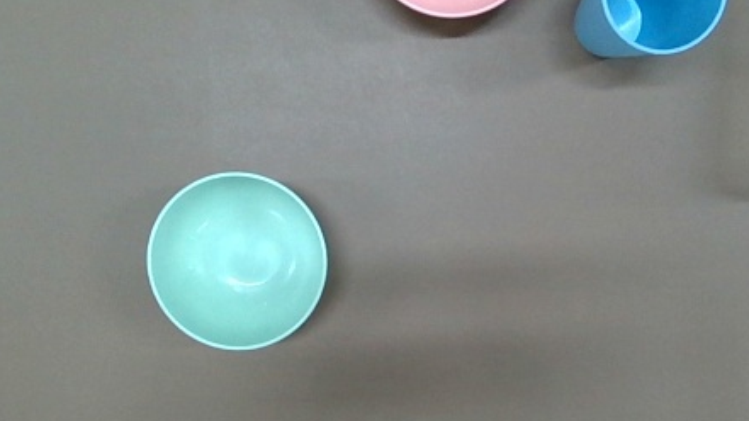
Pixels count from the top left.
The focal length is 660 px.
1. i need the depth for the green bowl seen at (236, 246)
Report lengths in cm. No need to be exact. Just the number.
53
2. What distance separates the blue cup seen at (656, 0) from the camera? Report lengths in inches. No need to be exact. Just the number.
20
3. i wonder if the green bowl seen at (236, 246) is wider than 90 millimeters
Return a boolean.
True
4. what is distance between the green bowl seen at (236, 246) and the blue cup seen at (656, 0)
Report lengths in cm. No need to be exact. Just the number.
38
